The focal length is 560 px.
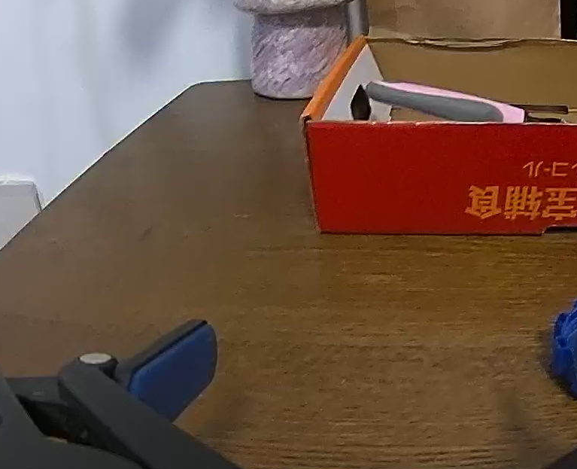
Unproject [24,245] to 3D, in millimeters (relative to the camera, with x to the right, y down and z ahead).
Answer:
(-185, 11, 362)

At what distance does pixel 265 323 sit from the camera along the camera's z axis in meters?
0.268

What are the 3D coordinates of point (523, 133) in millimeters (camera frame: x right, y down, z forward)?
(118, -50, 262)

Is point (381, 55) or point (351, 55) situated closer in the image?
point (351, 55)

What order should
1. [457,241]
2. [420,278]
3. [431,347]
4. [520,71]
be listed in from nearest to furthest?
[431,347] < [420,278] < [457,241] < [520,71]

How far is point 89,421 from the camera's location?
0.278 ft

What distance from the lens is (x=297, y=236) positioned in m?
0.332

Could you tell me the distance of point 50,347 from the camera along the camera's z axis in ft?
0.880

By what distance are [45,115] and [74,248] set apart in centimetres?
53.4

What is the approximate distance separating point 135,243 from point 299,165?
140 millimetres

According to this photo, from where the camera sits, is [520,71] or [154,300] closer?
[154,300]

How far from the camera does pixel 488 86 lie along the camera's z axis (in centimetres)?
47.1

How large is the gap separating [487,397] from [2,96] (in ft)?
2.787

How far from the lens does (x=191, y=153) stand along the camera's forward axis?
46.4 cm

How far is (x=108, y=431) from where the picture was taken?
0.257 feet

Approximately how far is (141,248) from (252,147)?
0.518 feet

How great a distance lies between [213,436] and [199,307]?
8.5cm

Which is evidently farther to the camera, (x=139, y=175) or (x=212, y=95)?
(x=212, y=95)

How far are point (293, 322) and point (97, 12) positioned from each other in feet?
1.974

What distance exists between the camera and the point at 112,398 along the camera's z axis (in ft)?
0.285

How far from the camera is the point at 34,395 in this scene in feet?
0.304

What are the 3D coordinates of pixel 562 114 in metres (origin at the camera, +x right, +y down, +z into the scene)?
(0.244, -0.107, 0.454)

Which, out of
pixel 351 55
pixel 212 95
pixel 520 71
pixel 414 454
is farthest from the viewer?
pixel 212 95
